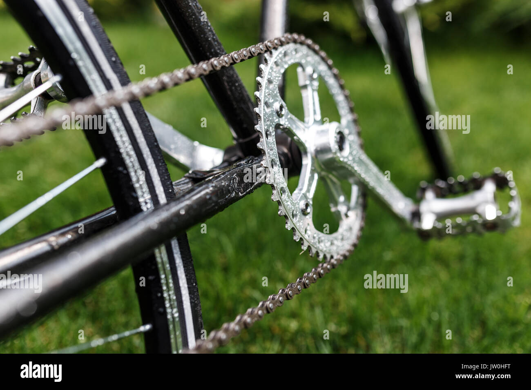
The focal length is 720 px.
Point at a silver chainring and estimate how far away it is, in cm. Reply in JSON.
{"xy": [309, 153], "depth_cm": 60.8}
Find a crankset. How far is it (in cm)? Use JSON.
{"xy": [357, 167], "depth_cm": 66.4}
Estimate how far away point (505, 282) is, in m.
0.890
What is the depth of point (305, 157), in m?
0.608
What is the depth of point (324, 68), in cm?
64.6
